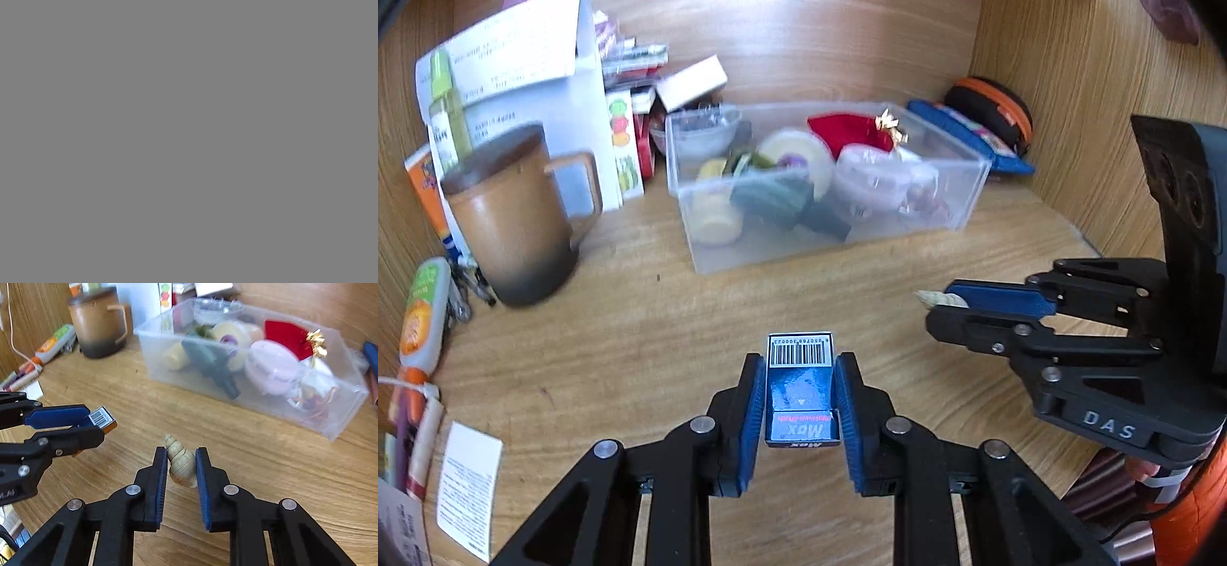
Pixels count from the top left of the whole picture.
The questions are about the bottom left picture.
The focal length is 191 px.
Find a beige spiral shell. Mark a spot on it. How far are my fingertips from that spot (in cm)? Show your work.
Where the fingertips would meet: pixel (180, 459), depth ≈ 12.9 cm
Beige spiral shell: pixel (180, 464), depth ≈ 11.4 cm
Forward = object depth - fingertip depth = 11.4 - 12.9 = -1.5 cm
Right of the fingertips ≈ 0.0 cm
Down from the fingertips ≈ -0.1 cm
Straight-line distance = sqrt(forward^2 + right^2 + down^2) = sqrt((-1.5)^2 + 0.0^2 + (-0.1)^2) = 1.5 cm
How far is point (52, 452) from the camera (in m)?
0.100
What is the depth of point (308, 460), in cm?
15.5
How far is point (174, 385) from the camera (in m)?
0.242
